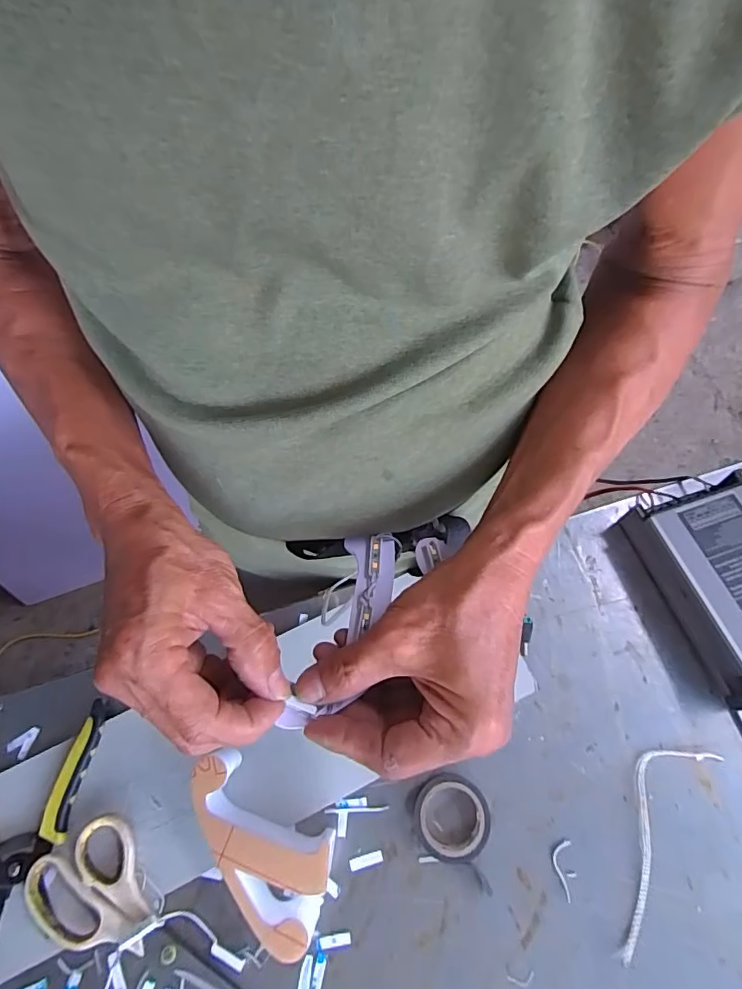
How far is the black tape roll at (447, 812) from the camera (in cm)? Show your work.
Opposite edges: (452, 773), (452, 863)
Real span ≈ 6.9 cm
Span in the image = 863 − 773 = 90 px
Focal length ≈ 500 px
Depth = focal length × real span ÷ span in the image = 500 × 6.9 ÷ 90 = 38.3 cm
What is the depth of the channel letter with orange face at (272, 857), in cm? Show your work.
Opposite edges: (199, 759), (304, 956)
Real span ≈ 16.6 cm
Span in the image = √((304 − 199)² + (956 − 759)²) = 223 px
Depth = focal length × real span ÷ span in the image = 500 × 16.6 ÷ 223 = 37.2 cm
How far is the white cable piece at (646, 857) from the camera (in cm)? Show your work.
Opposite edges: (717, 753), (621, 962)
Real span ≈ 17.6 cm
Span in the image = √((717 − 621)² + (962 − 753)²) = 230 px
Depth = focal length × real span ÷ span in the image = 500 × 17.6 ÷ 230 = 38.3 cm
